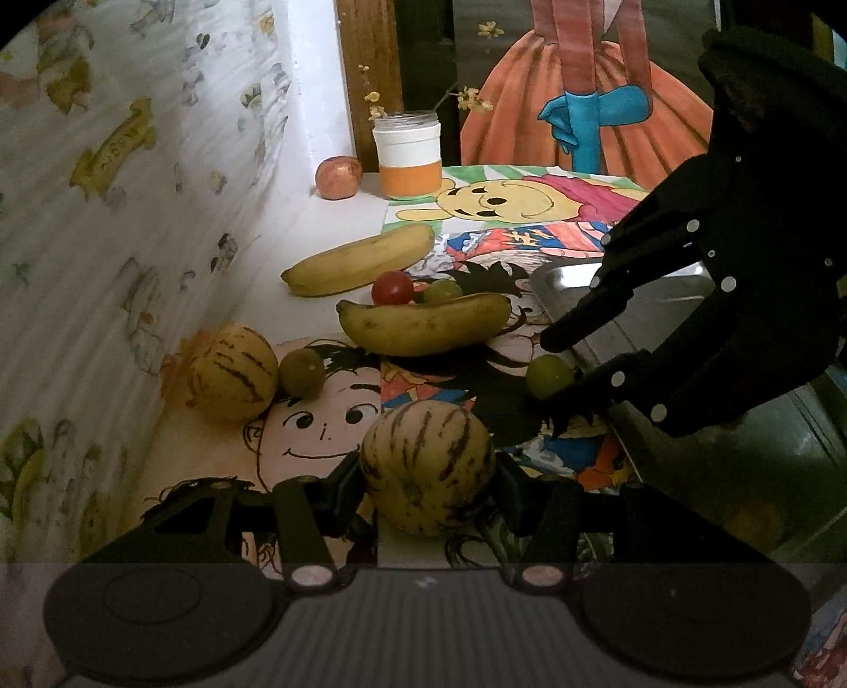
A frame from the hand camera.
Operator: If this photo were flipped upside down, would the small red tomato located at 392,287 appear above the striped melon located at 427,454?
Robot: no
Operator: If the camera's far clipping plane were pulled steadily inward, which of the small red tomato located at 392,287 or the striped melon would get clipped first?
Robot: the small red tomato
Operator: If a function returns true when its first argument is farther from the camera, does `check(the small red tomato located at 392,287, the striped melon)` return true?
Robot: yes
